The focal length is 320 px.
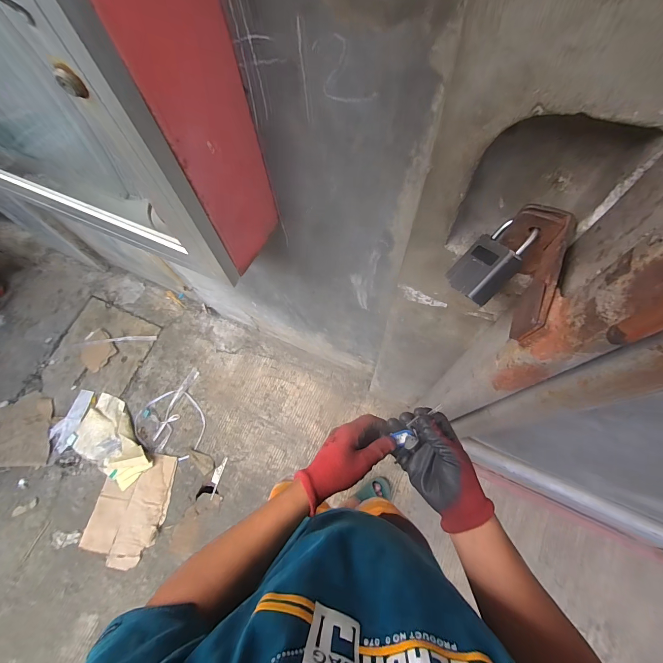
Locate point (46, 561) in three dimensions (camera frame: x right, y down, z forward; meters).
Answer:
(-1.196, 0.966, 1.337)

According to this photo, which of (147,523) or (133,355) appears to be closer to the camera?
(147,523)

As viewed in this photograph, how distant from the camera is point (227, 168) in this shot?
463mm

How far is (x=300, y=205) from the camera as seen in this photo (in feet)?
1.995

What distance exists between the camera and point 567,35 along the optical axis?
0.225 meters

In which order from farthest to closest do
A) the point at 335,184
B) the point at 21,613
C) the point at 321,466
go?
the point at 21,613, the point at 335,184, the point at 321,466

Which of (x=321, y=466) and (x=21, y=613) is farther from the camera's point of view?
(x=21, y=613)

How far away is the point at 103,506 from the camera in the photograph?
1423 mm

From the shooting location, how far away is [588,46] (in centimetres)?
22.3

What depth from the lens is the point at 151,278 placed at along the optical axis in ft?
5.648

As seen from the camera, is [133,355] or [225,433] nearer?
[225,433]

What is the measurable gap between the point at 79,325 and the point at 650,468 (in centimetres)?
229.9

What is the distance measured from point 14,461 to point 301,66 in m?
2.009

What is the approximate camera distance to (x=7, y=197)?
1.417m

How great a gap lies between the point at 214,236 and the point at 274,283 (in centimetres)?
51.3

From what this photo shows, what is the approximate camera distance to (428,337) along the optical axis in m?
0.724

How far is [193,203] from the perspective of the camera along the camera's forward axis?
427 mm

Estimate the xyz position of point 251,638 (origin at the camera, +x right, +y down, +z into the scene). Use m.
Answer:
(-0.060, 0.233, 0.242)

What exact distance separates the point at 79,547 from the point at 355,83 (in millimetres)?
1911

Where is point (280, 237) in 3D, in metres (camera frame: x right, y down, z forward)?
(-0.116, -0.214, 0.723)

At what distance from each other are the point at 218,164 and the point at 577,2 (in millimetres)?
395

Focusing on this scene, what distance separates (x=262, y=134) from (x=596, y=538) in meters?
1.796

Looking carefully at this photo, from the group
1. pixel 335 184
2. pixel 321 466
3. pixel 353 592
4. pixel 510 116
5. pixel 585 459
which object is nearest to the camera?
pixel 510 116
